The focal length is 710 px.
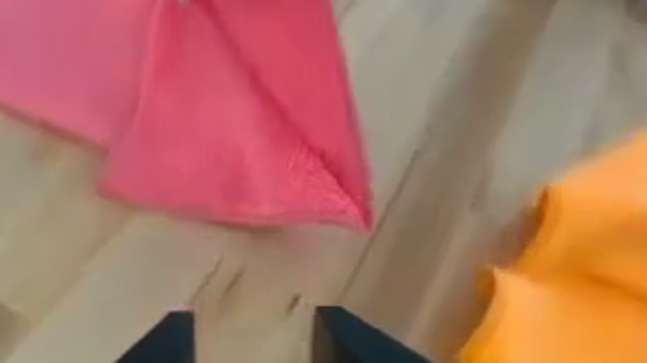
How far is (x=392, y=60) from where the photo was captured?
17.21 inches

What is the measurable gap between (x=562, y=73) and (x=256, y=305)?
276 mm

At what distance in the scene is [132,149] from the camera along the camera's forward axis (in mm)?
318

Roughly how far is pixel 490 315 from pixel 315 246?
8.2 cm

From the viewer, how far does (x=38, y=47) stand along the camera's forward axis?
1.131ft

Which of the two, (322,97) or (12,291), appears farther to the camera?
(322,97)

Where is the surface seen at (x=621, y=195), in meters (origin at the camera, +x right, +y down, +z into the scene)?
(0.131, 0.007, 0.350)

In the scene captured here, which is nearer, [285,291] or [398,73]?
[285,291]

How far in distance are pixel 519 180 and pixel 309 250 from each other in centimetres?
13.6

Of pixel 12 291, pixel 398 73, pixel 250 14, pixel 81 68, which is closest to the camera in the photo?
pixel 12 291

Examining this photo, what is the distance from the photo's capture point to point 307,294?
0.315 meters

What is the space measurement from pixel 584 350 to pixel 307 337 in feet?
0.378

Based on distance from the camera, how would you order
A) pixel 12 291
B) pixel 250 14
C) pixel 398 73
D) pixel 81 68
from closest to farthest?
1. pixel 12 291
2. pixel 250 14
3. pixel 81 68
4. pixel 398 73

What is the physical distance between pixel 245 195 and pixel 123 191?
0.183 feet

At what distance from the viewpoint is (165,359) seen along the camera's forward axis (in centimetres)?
8.2

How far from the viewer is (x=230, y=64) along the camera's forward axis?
1.166 feet

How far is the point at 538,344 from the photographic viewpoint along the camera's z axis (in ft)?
0.988

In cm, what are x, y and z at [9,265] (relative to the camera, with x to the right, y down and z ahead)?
(-12.9, 3.5, 27.4)

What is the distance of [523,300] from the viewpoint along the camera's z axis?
31.0 cm

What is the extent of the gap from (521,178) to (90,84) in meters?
0.234

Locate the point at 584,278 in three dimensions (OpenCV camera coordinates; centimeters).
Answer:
(12.0, 4.7, 36.1)

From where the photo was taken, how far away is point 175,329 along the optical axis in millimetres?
92

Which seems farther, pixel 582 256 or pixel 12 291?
pixel 582 256
